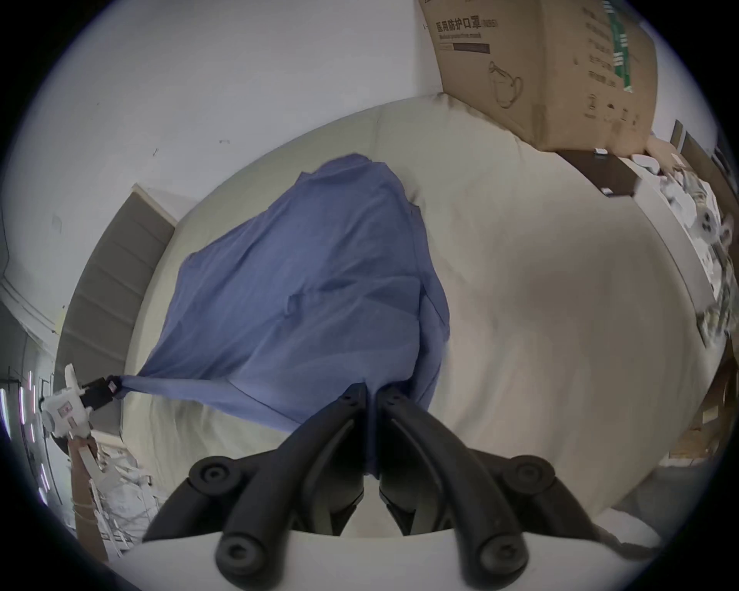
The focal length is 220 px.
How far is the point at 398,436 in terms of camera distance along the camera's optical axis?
7.2cm

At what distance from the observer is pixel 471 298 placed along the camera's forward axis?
0.717ft

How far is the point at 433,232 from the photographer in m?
0.27

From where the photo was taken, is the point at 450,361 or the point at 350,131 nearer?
the point at 450,361

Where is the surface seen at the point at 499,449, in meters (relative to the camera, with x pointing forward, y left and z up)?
(0.144, -0.119, -0.140)

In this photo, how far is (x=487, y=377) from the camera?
179 millimetres

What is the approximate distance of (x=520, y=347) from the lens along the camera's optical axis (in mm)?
180

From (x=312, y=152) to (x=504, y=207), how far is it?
1.781 ft

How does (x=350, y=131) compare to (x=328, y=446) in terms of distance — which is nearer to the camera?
(x=328, y=446)

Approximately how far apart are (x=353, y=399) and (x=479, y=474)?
0.204 feet

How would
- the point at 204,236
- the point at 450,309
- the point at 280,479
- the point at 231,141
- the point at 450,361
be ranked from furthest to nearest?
the point at 231,141 > the point at 204,236 > the point at 450,309 > the point at 450,361 > the point at 280,479

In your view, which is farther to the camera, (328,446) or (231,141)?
(231,141)

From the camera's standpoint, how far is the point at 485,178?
29.4cm

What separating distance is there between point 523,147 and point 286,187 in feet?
1.82

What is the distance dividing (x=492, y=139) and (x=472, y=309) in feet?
1.33

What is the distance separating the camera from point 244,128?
62.5 centimetres

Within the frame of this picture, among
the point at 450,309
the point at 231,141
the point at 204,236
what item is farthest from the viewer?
the point at 231,141

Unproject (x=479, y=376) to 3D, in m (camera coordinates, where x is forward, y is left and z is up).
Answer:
(0.182, -0.105, -0.077)

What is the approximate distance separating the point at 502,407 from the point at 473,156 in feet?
1.34

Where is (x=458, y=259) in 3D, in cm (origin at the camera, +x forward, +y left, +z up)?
(24.5, -10.7, 4.4)

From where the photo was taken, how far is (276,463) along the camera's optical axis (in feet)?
0.16

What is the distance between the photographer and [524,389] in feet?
0.53

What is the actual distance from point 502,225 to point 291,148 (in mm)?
743
